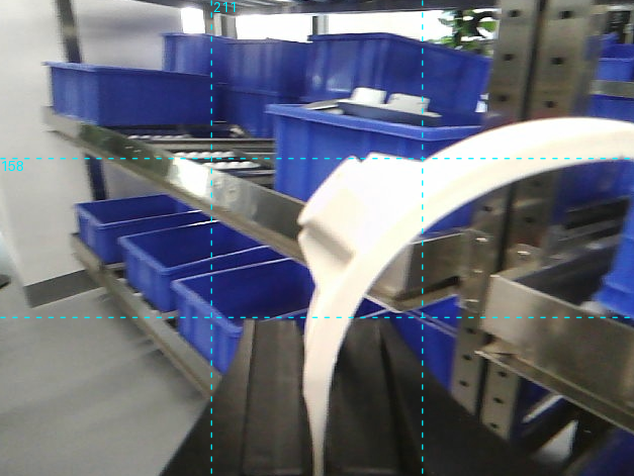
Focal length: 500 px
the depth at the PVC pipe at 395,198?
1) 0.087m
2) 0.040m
1) 0.087m
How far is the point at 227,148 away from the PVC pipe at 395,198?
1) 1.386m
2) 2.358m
1) 1.386m
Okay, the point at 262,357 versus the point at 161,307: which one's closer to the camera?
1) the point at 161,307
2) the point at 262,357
2) the point at 262,357
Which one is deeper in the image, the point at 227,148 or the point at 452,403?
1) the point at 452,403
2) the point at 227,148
2) the point at 227,148
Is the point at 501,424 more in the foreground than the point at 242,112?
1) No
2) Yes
2) Yes
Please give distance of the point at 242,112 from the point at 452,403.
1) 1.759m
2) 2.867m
1) 1.759m
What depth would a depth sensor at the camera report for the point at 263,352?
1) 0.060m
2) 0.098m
2) 0.098m
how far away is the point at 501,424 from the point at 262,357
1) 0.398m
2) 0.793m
2) 0.793m
